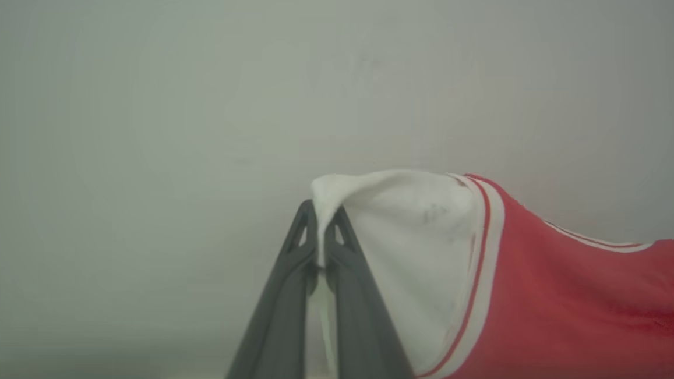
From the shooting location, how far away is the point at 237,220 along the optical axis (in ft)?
0.996

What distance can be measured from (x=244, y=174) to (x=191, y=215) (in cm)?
7.6

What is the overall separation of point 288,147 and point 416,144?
124mm

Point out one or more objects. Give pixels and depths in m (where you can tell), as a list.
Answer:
- pale wall [197, 102]: 0.248 m
- garment [574, 312]

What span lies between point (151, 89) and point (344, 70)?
0.168 meters

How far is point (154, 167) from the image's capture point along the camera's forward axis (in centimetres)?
27.1

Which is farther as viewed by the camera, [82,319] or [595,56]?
[82,319]

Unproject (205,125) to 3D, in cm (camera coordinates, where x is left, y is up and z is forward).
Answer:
(12.0, 5.9, 25.8)

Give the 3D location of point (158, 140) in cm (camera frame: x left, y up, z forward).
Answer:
(16.6, 4.6, 26.0)

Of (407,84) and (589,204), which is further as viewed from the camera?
(589,204)

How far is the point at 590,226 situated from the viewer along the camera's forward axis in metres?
0.341

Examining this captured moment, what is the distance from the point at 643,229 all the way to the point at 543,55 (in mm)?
290

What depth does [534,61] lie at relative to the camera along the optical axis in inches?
9.96

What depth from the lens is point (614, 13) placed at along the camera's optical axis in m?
0.250

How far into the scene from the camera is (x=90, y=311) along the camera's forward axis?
1.088 feet

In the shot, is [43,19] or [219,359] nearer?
[43,19]

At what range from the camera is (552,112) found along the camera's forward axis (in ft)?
0.903

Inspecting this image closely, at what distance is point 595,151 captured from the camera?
0.974 feet
